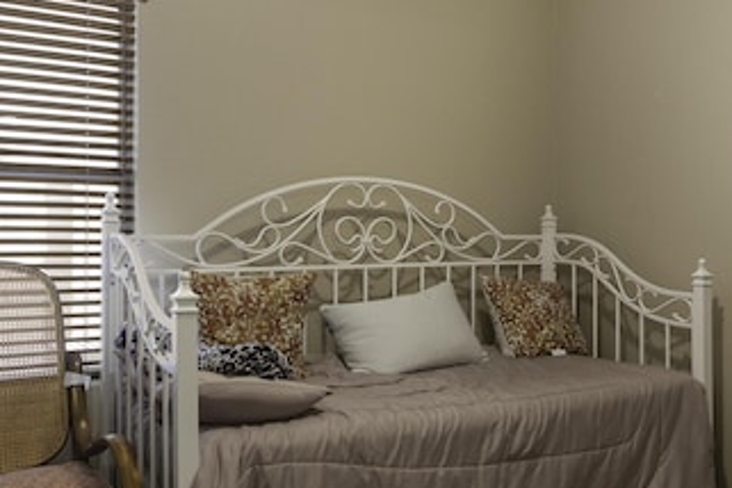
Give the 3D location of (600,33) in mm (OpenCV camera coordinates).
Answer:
(1050, -942, 3524)

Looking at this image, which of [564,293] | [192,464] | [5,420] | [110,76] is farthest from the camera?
[564,293]

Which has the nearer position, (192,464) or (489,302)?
(192,464)

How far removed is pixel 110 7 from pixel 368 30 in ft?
3.23

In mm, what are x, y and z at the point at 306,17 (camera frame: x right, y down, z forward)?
(-223, -894, 3260)

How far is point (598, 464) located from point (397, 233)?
1319 mm

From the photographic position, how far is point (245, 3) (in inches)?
124

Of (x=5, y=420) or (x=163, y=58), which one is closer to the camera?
(x=5, y=420)

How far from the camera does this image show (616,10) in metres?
3.43

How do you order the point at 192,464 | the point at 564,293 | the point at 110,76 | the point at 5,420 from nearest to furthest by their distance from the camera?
the point at 192,464 < the point at 5,420 < the point at 110,76 < the point at 564,293

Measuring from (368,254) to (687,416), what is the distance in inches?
54.9

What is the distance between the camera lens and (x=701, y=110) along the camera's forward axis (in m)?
3.00

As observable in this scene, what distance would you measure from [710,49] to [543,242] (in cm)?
111

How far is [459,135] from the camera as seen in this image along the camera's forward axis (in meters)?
3.58

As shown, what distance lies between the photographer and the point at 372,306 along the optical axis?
120 inches

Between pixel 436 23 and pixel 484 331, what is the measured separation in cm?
136

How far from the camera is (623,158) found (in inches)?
133

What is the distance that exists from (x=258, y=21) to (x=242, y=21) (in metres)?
0.06

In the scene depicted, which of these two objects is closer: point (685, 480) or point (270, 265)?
point (685, 480)

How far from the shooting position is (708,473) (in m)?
2.70

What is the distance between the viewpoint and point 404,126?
346cm

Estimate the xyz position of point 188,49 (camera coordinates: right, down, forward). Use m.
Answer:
(-0.63, -0.71, 3.05)

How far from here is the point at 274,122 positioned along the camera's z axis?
10.5 feet
